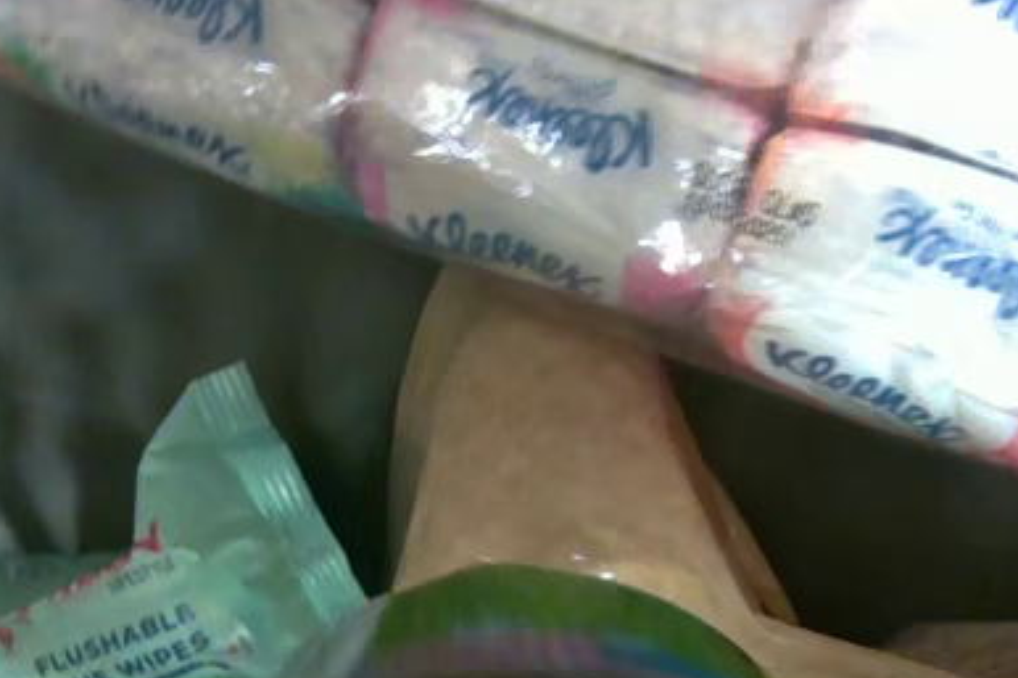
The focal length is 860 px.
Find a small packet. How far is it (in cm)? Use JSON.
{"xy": [940, 299], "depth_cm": 10.4}
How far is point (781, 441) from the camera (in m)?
0.178
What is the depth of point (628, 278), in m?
0.118
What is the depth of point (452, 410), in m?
0.165
